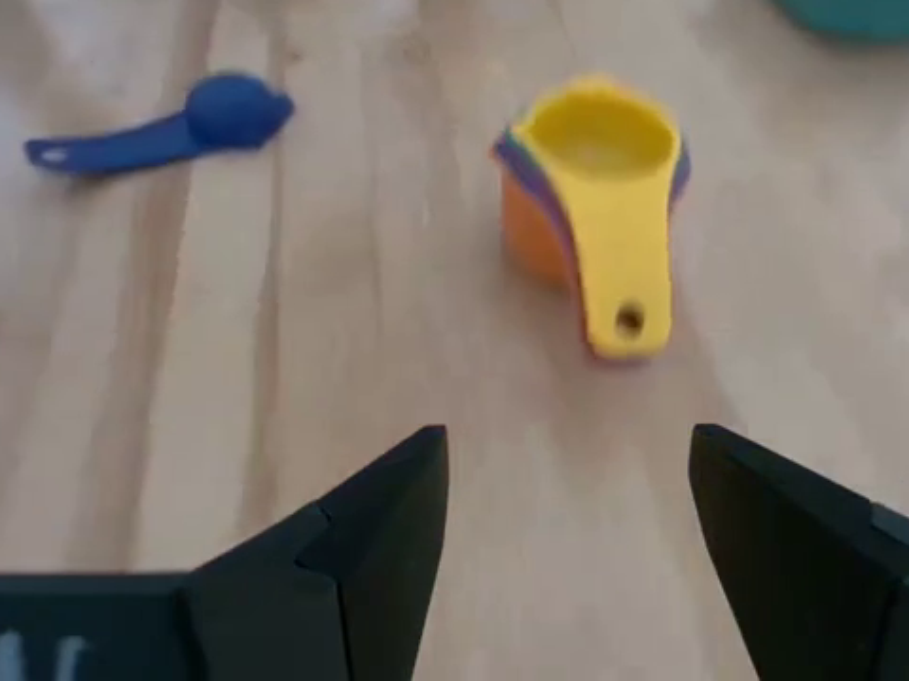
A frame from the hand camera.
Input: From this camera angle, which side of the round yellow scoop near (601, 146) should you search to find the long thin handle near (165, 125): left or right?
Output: left
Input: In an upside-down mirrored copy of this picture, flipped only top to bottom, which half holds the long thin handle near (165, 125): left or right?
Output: left
